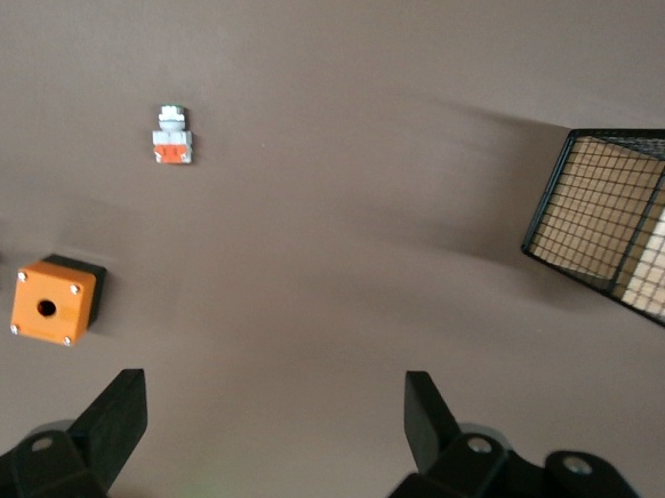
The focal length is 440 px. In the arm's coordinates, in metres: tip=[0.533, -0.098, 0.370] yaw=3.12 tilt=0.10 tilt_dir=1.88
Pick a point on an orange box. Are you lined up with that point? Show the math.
Orange box: pixel (47, 304)
Where the gripper would land: (284, 222)
Error right in the image ≈ -0.271 m
Error up in the image ≈ -0.079 m
Image right, in the arm's axes = (cos(yaw), sin(yaw)) = (cos(3.12), sin(3.12)) = (-1.000, 0.022)
Image up, in the arm's axes = (-sin(yaw), cos(yaw)) = (-0.022, -1.000)
Move = error right × image right + error up × image up = -0.271 × (-1.000, 0.022) + (-0.079) × (-0.022, -1.000) = (0.273, 0.073) m
Target = tip + move = (0.533, -0.098) + (0.273, 0.073) = (0.806, -0.025) m
Distance to move = √(0.273² + 0.073²) = 0.283 m
Lined up (within 0.02 m)? 0.283 ≥ 0.02, so no
